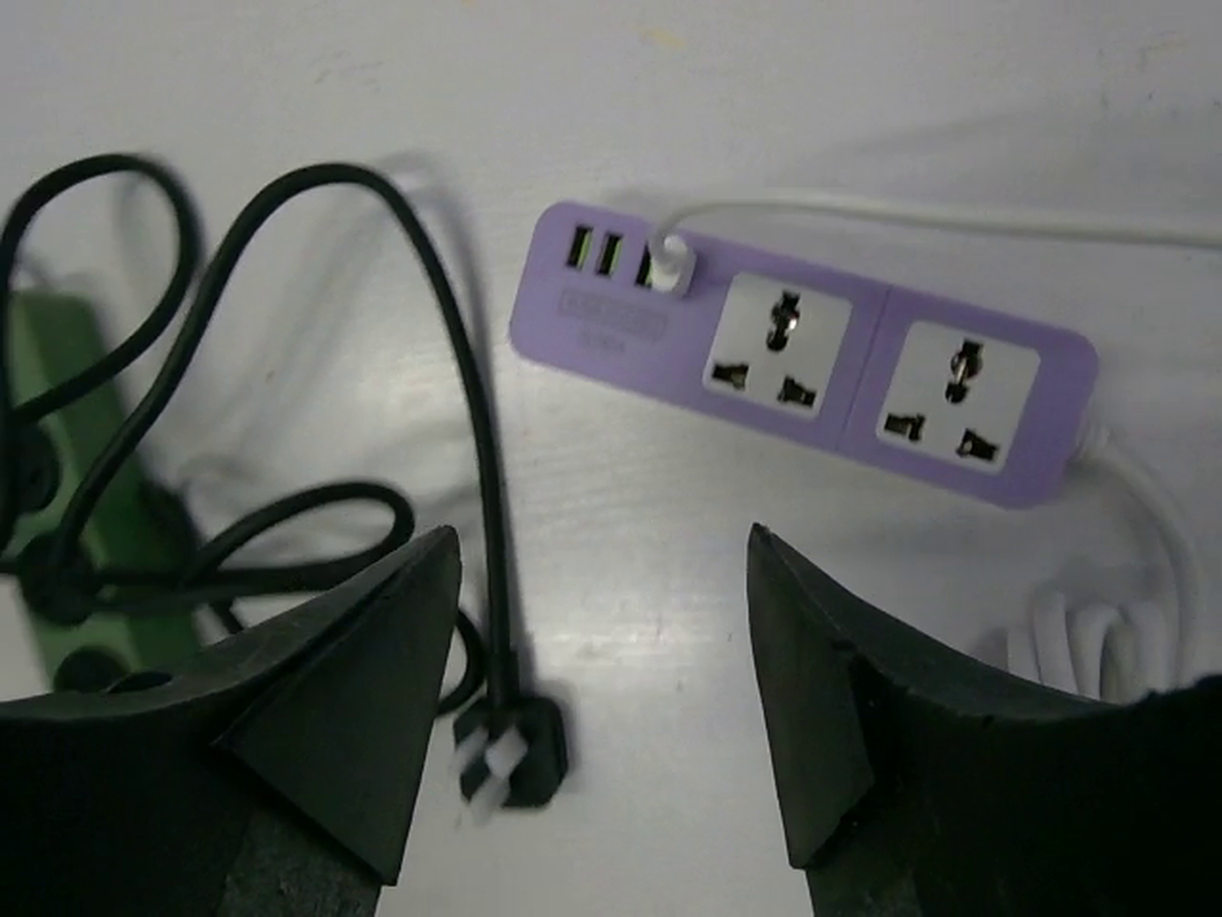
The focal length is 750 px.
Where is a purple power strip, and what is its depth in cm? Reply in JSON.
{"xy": [592, 319], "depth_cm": 22.0}
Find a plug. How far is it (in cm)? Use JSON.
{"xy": [510, 746], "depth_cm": 24.2}
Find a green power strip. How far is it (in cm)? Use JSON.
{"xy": [58, 339], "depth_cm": 27.9}
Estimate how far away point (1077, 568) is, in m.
0.22
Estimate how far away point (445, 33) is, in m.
0.26
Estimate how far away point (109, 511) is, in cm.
27.6
